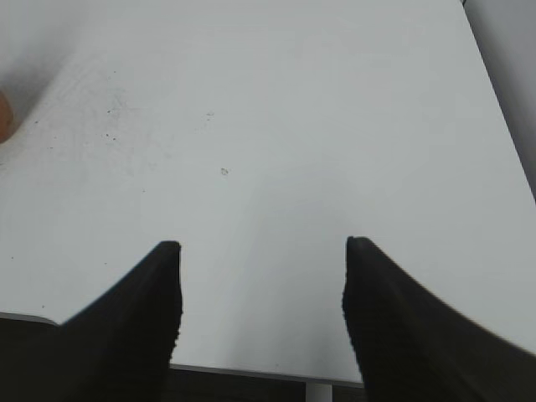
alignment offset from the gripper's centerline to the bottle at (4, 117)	left 25.7 cm, down 3.7 cm
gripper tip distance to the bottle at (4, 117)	40.8 cm
